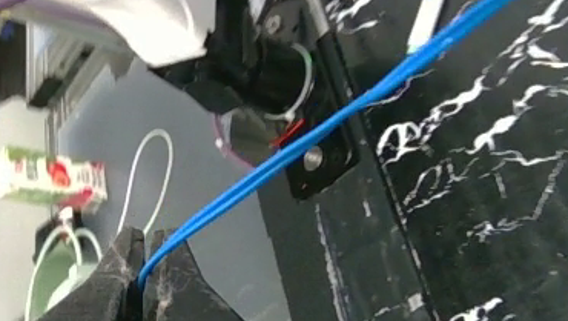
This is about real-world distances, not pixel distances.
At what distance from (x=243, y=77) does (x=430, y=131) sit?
139 mm

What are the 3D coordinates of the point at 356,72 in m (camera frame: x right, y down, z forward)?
(0.054, -0.069, 0.536)

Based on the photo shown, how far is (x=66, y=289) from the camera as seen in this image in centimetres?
73.8

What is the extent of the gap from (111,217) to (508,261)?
1.736ft

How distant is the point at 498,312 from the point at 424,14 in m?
0.206

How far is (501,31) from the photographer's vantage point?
446mm

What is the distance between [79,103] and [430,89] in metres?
0.649

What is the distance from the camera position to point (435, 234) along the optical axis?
449mm

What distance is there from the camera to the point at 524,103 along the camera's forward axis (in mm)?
423

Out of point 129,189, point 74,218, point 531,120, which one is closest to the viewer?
point 531,120

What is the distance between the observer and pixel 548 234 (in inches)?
15.49

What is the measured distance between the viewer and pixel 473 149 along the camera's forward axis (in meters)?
0.442

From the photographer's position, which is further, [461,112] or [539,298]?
[461,112]

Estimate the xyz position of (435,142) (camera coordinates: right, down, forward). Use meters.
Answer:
(0.098, -0.012, 0.465)

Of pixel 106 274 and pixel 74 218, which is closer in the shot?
pixel 106 274

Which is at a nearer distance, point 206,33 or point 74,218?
point 206,33

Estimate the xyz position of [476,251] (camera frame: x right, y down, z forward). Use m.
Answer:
(0.114, 0.055, 0.425)

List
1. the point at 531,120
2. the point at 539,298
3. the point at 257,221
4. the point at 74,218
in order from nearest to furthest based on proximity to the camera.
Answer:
1. the point at 539,298
2. the point at 531,120
3. the point at 257,221
4. the point at 74,218

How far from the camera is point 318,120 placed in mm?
551

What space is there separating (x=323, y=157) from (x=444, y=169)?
11.2 cm

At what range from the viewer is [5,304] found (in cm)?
224.2

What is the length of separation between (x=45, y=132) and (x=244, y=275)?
0.624 m

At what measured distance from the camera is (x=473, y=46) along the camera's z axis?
0.459 metres
